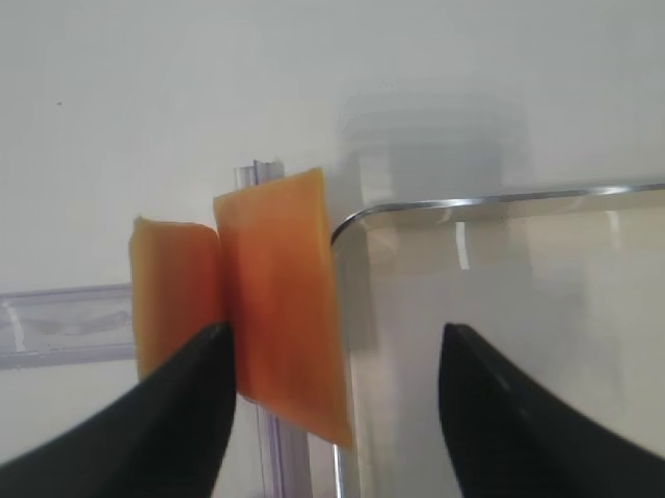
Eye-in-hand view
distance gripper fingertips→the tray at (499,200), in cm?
~12.8 centimetres
